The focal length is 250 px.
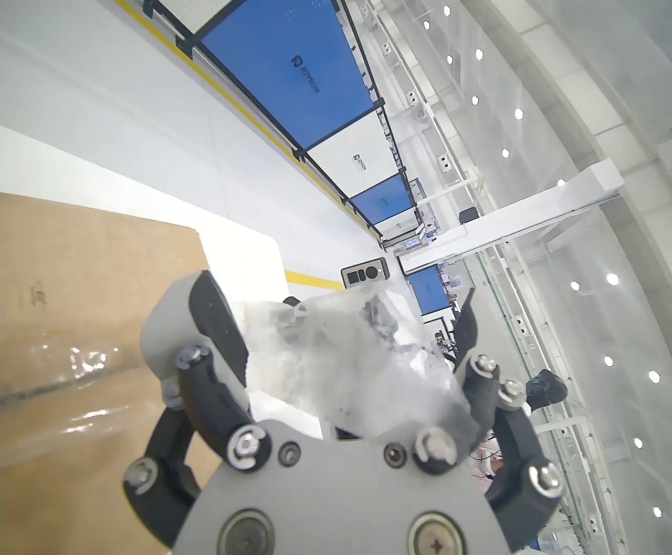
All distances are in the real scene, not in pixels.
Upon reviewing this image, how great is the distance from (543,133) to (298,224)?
16.486ft

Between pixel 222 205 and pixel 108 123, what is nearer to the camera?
pixel 108 123

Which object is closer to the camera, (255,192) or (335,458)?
(335,458)

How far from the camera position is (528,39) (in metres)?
3.819

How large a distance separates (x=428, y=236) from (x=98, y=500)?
6.557 metres

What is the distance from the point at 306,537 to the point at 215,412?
3.8 cm

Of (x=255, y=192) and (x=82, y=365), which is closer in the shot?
(x=82, y=365)

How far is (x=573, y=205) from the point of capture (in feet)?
13.238

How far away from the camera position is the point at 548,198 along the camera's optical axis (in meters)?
4.369

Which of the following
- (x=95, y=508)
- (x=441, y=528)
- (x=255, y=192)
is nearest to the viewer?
(x=441, y=528)

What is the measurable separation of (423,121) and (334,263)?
468.6 centimetres

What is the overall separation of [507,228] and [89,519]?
6.094 metres

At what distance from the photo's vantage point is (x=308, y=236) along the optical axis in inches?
106.74

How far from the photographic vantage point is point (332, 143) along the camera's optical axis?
120.92 inches

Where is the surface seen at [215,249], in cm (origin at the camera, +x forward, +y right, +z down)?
(49.5, -25.2, -5.7)

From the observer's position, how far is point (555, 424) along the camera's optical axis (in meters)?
5.332

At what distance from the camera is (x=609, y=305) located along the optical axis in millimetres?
4320

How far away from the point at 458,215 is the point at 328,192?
3.809 meters

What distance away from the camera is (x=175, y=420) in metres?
0.079

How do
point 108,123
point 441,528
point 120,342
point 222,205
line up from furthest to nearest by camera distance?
1. point 222,205
2. point 108,123
3. point 120,342
4. point 441,528

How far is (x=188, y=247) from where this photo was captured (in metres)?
0.240

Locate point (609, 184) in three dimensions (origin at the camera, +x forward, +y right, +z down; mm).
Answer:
(3476, 4066, -1418)

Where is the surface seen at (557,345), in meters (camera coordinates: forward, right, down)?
(5.276, 4.728, 1.489)
